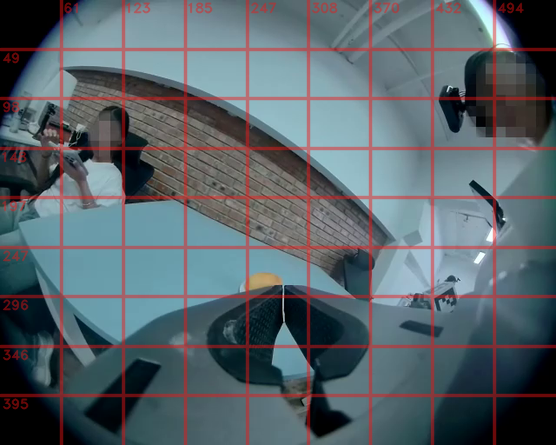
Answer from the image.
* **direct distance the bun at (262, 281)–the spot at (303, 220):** 0.756 metres.
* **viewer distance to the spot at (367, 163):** 0.965 metres.
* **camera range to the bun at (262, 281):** 0.305 metres.
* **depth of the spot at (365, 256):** 1.113 metres.
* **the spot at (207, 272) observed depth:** 0.305 metres.
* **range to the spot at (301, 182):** 0.951 metres.
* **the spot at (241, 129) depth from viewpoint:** 0.755 metres.
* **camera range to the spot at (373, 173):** 1.001 metres.
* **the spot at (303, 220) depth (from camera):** 1.010 metres.
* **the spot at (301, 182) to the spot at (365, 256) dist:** 0.929 metres.
